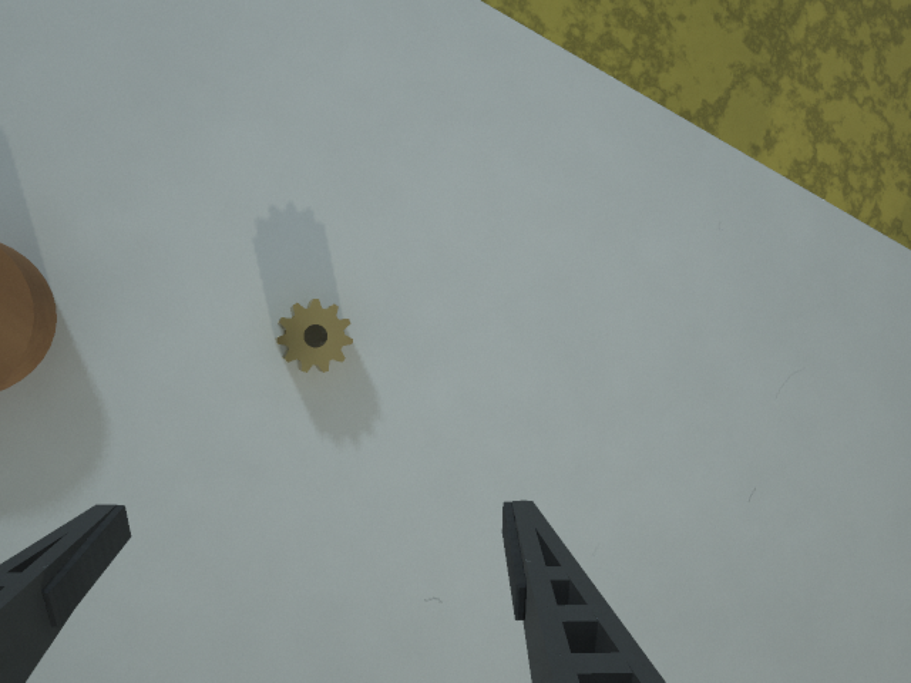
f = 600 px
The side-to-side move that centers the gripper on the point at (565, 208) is 0.078 m right.
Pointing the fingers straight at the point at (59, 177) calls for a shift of 0.099 m left and 0.060 m up.
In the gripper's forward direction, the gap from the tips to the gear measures 0.094 m.
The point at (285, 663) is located 0.131 m from the end effector's fingertips.
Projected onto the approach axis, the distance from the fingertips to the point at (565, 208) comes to 0.155 m.
